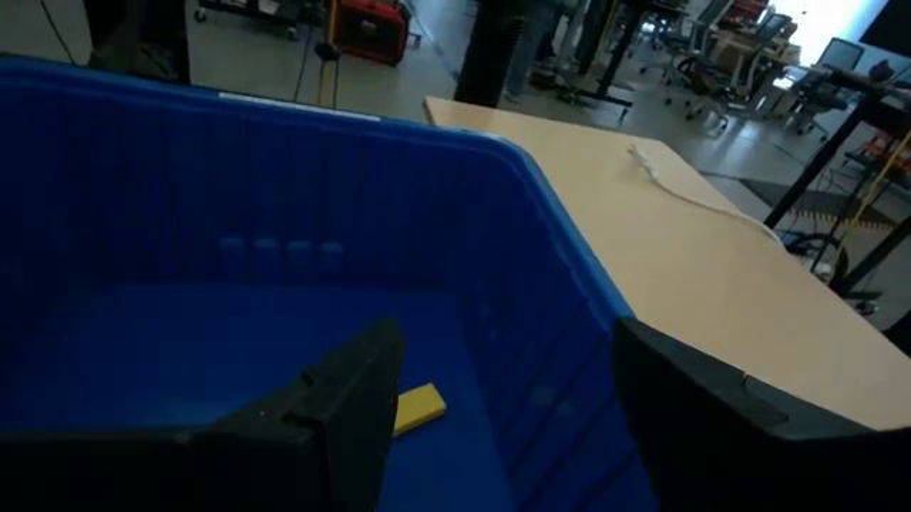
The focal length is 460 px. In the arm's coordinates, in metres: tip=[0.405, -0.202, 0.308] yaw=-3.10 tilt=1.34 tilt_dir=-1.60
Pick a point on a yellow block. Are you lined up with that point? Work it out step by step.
Yellow block: pixel (416, 408)
Where the gripper would land if lowered straight down: below the picture
Offset right in the picture ~ 0.030 m
Offset up in the picture ~ 0.186 m
Picture right, in the arm's axes = (cos(yaw), sin(yaw)) = (cos(-3.10), sin(-3.10)) = (-0.999, -0.042)
Picture up, in the arm's axes = (-sin(yaw), cos(yaw)) = (0.042, -0.999)
Move = offset right * picture right + offset up * picture up = 0.030 * (-0.999, -0.042) + 0.186 * (0.042, -0.999) = (-0.022, -0.187) m
Target = tip + move = (0.405, -0.202) + (-0.022, -0.187) = (0.383, -0.389) m
Length of the move = sqrt((-0.022)**2 + (-0.187)**2) = 0.188 m
Lined up (within 0.02 m)? 0.188 >= 0.02, so no
